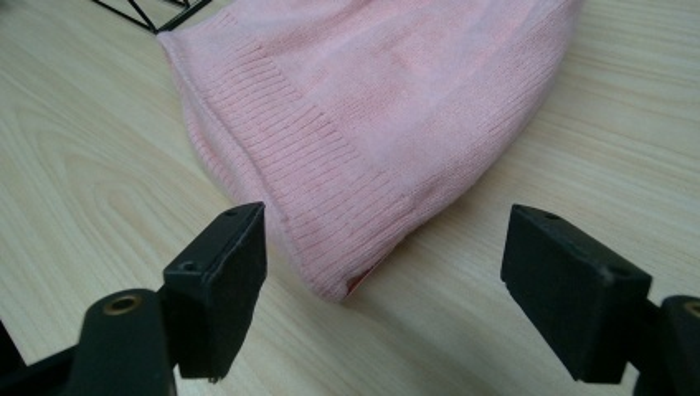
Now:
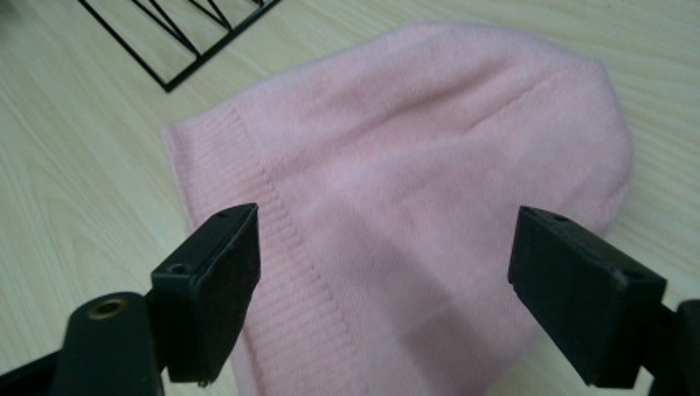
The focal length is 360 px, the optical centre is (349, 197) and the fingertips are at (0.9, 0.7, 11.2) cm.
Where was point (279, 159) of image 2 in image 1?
[275, 35]
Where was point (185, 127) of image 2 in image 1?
[183, 34]
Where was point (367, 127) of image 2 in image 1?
[353, 9]
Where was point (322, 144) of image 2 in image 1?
[314, 24]
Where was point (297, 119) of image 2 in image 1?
[289, 8]
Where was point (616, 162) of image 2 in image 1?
out of view
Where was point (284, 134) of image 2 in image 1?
[277, 20]
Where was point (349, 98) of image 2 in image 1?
out of view
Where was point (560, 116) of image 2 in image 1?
out of view
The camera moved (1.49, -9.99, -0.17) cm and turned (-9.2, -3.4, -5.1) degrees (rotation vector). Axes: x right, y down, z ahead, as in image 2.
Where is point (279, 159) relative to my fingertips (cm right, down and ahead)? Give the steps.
In image 1: (275, 35)
Lens distortion: small
Corrected for the turn = (275, 35) rotated by (9.2, 3.4, 5.1) degrees = (310, -44)
Parallax in y = -44 - 159 = -203 px
Pixels from centre = -44 - 197 = -241 px
Depth = (focal length * move down - pixels from centre * move ahead) / parallax = (360 * (-9.99) - (-241) * (-0.17)) / (-203) = (-3596.4 - 40.97) / (-203) = -3637.37 / (-203) = 17.9 cm
Right of the camera = (x - centre x) * depth / focal length = (279 - 349) * 17.9 / 360 = -3.5 cm
Down from the camera = (y - centre y) * depth / focal length = (159 - 197) * 17.9 / 360 = -1.9 cm
From the fingertips = (right, down, depth) - fingertips = (-3.5, -1.9, 17.9) - (0.9, 0.7, 11.2) = (-4.4, -2.6, 6.7) cm
If I closed now, would that point be between the fingertips? no
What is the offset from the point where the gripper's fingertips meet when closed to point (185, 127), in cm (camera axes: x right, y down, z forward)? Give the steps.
In image 1: (183, 34)
Lens distortion: small
Corrected for the turn = (183, 34) rotated by (9.2, 3.4, 5.1) degrees = (213, -51)
Parallax in y = -51 - 127 = -178 px
Pixels from centre = -51 - 197 = -248 px
Depth = (focal length * move down - pixels from centre * move ahead) / parallax = (360 * (-9.99) - (-248) * (-0.17)) / (-178) = (-3596.4 - 42.16) / (-178) = -3638.56 / (-178) = 20.4 cm
Right of the camera = (x - centre x) * depth / focal length = (185 - 349) * 20.4 / 360 = -9.3 cm
Down from the camera = (y - centre y) * depth / focal length = (127 - 197) * 20.4 / 360 = -4.0 cm
From the fingertips = (right, down, depth) - fingertips = (-9.3, -4.0, 20.4) - (0.9, 0.7, 11.2) = (-10.2, -4.7, 9.2) cm
If I closed now, would that point be between the fingertips? no
